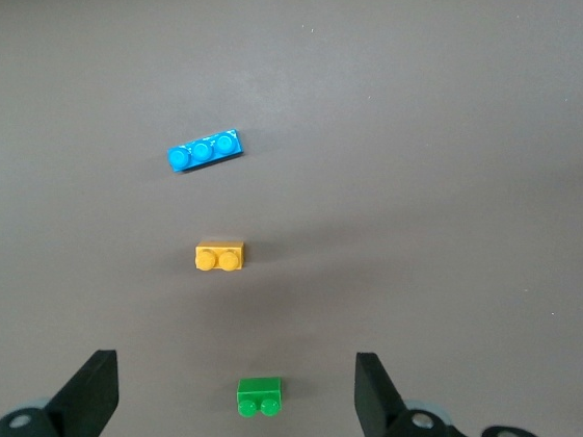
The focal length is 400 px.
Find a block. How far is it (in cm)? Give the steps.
Location: (222, 146)
Endpoints: (170, 162), (239, 140)
Apparent span = √((239 − 170)² + (162 − 140)²) = 72 px
Physical span ≈ 9.4 cm
Distance from the camera = focal length × physical span ÷ apparent span = 400 × 9.4 ÷ 72 = 52.2 cm
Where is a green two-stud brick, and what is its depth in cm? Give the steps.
Location: (259, 393)
Endpoints: (237, 397), (281, 397)
Apparent span = 281 − 237 = 44 px
Physical span ≈ 6.2 cm
Distance from the camera = focal length × physical span ÷ apparent span = 400 × 6.2 ÷ 44 = 56.4 cm
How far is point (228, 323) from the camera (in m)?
0.601
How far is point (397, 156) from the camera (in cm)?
56.2
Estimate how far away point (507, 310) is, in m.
0.589
